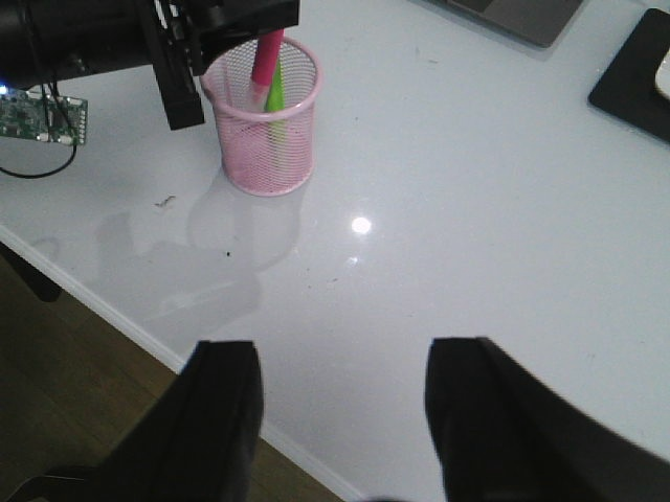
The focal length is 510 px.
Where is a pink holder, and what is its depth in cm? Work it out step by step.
Location: (266, 146)
Edges: (218, 130), (313, 105)
Size in pixels = sqrt((313 - 218)^2 + (130 - 105)^2) = 98 px
True size ≈ 7.4 cm
Depth = focal length * true size / size in pixels = 510 * 7.4 / 98 = 38.5 cm
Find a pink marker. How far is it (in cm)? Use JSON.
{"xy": [268, 42], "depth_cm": 34.1}
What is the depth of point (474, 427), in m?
0.09
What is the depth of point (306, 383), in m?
0.37
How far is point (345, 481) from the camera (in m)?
0.34
